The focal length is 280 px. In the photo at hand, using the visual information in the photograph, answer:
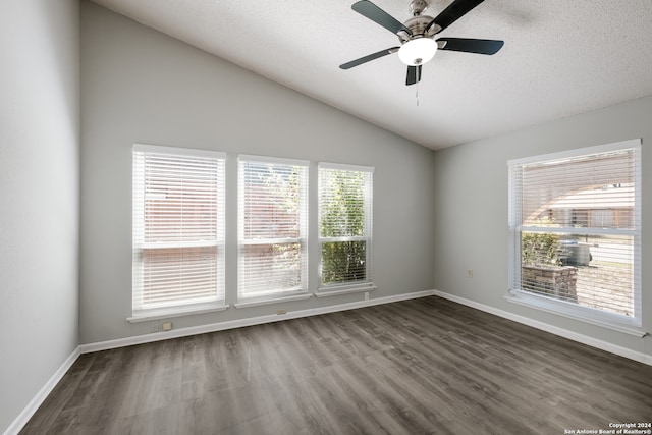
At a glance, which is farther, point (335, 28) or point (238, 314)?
point (238, 314)

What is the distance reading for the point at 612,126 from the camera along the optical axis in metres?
3.00

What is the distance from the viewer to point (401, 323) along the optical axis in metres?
3.82

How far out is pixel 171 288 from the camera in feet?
10.9

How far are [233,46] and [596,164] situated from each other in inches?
170

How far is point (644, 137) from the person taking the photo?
2799 millimetres

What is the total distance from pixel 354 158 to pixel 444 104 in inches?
57.3

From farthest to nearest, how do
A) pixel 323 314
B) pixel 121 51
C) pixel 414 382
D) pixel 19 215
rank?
pixel 323 314, pixel 121 51, pixel 414 382, pixel 19 215

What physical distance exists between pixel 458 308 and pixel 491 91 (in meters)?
3.11

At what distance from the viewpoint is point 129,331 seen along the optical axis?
10.3 feet

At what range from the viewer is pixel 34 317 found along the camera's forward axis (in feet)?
6.83

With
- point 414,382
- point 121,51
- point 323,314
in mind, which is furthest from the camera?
point 323,314

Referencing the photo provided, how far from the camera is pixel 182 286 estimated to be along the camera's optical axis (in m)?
3.37

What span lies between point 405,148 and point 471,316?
9.34ft

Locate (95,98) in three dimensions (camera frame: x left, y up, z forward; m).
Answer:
(2.43, 1.26, 2.99)

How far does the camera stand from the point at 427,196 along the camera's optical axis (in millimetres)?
5148

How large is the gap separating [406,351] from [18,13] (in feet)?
13.8

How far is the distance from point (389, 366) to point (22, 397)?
2811mm

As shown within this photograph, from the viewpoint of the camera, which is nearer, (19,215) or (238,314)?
(19,215)

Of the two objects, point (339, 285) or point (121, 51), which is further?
point (339, 285)

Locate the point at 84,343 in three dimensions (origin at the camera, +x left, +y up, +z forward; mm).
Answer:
(2523, -1317, 2959)

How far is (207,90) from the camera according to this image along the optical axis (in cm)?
351

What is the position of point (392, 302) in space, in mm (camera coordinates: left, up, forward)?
(-1116, -1414, 4746)
